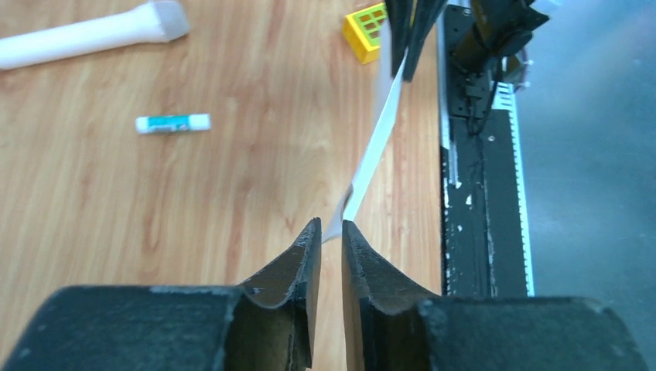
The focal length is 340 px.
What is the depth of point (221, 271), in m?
0.389
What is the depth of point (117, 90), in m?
0.415
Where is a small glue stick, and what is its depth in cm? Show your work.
Position in the image: (183, 123)
Endpoints: (135, 125), (209, 121)
Size in pixels = sqrt((209 - 135)**2 + (125 - 121)**2) = 74 px
Actual size ~ 8.5 cm
Depth = focal length * actual size / size in pixels = 340 * 8.5 / 74 = 39.1 cm
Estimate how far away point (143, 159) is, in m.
0.401
